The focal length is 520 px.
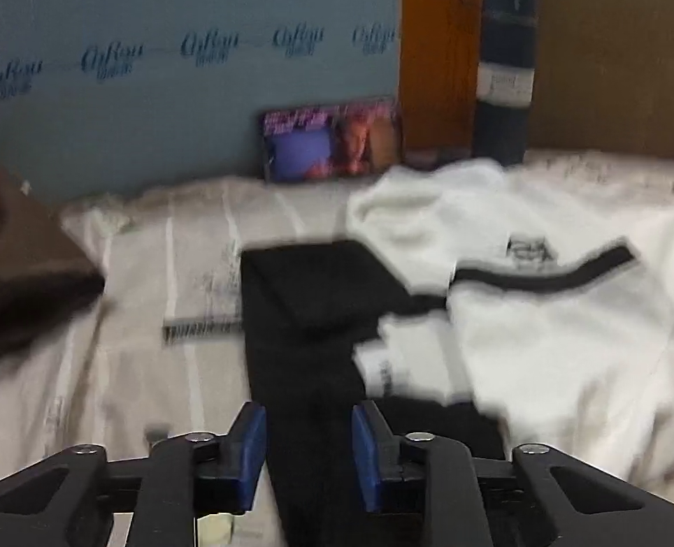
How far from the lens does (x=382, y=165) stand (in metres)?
0.53

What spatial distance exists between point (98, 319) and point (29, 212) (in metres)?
0.09

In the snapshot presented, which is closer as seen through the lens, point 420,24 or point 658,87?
point 420,24

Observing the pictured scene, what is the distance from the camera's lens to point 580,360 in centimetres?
23.4

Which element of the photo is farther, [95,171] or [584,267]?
[95,171]

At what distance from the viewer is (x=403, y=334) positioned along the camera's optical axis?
25.6 cm

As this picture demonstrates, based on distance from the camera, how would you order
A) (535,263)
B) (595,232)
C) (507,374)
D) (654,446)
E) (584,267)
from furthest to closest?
(595,232) > (535,263) > (584,267) > (507,374) > (654,446)

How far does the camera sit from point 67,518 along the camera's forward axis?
0.06 metres

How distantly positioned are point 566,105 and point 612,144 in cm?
10.3

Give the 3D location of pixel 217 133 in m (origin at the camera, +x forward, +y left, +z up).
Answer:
(0.450, 0.106, 0.126)

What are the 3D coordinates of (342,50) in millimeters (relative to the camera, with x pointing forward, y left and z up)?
(479, -7, 218)

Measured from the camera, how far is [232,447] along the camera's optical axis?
3.89 inches

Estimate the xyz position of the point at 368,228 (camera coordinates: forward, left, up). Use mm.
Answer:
(350, -21, 30)

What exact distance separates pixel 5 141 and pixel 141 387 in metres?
0.28

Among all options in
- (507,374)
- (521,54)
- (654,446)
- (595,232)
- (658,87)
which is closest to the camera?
(654,446)

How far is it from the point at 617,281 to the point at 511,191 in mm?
157

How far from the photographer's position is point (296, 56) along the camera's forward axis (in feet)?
1.50

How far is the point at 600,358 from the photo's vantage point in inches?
9.24

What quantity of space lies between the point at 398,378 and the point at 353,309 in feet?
0.18

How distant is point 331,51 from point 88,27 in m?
0.23

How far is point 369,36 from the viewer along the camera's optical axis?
0.49 metres

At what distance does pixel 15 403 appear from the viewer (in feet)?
0.65

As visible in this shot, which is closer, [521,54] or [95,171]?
[95,171]
